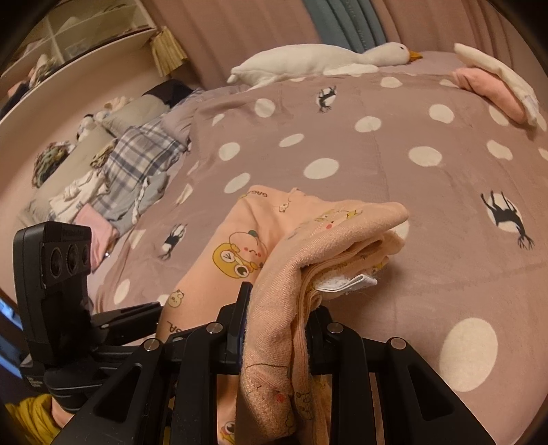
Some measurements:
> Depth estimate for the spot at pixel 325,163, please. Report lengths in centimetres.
39.0 cm
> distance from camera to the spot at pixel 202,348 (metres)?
0.068 m
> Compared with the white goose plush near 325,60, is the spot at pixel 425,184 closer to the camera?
yes
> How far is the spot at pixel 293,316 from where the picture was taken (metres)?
0.083 m
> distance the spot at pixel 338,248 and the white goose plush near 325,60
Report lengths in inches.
31.8 in
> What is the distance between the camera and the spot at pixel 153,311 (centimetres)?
15.0 cm
